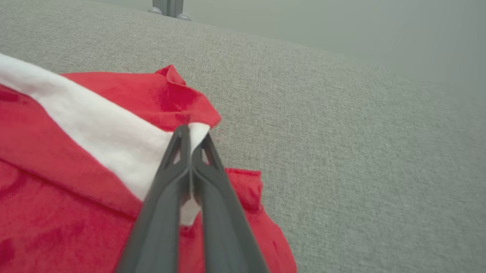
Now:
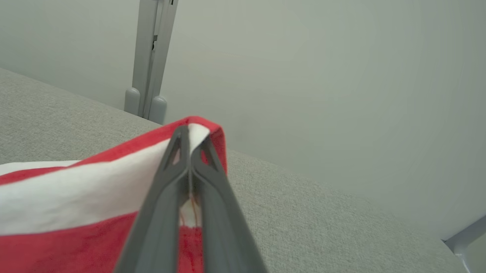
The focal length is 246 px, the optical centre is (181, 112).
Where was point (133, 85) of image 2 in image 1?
[154, 3]
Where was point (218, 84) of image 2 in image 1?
out of view
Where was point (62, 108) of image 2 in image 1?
[91, 7]
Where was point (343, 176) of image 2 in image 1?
[385, 79]
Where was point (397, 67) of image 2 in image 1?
out of view
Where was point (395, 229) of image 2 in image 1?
[455, 92]
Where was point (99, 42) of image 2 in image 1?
out of view
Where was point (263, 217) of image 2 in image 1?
[316, 77]
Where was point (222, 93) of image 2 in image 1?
[250, 0]
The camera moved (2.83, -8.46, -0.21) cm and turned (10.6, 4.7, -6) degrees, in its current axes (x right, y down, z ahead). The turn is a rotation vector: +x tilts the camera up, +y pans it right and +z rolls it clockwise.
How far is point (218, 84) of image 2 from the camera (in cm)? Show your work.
Match in image 1: out of view, so can't triangulate
Estimated depth ≈ 58.1 cm
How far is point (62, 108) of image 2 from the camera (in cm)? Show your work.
Match in image 1: (91, 7)
Lens distortion: small
With the camera's turn undone = (91, 7) rotated by (-10.6, -4.7, 6) degrees = (83, 46)
Shift in y = 46 - 108 = -62 px
Pixels from centre = 46 - 112 = -66 px
Depth = (focal length × move down - pixels from centre × move ahead) / shift = (246 × (-8.46) - (-66) × (-0.21)) / (-62) = (-2081.16 - 13.86) / (-62) = -2095.02 / (-62) = 33.8 cm
